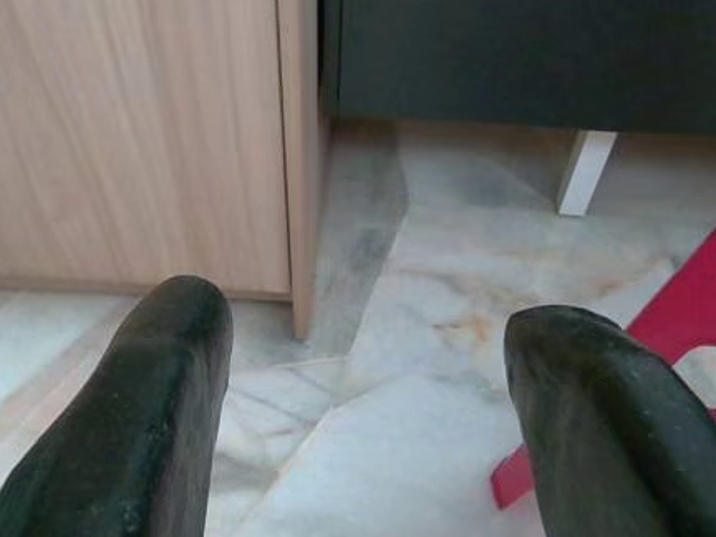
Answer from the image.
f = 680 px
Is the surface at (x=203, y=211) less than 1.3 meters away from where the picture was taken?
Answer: yep
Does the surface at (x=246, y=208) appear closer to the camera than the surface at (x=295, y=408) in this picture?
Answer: yep
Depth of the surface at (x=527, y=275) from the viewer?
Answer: 0.935 meters
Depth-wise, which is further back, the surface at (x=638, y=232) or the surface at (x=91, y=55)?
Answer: the surface at (x=638, y=232)
